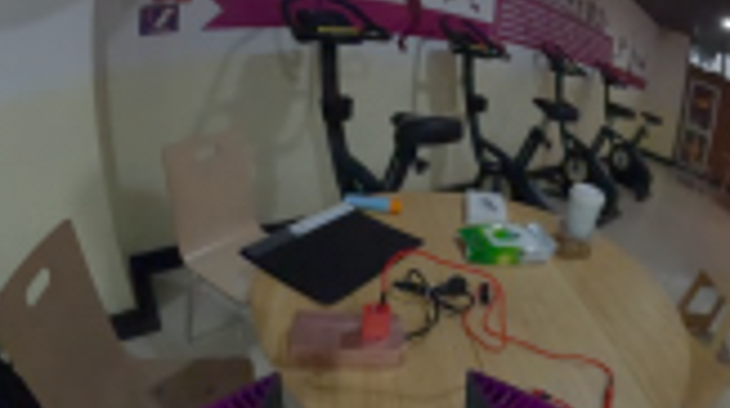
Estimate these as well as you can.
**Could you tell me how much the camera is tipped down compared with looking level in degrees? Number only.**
24

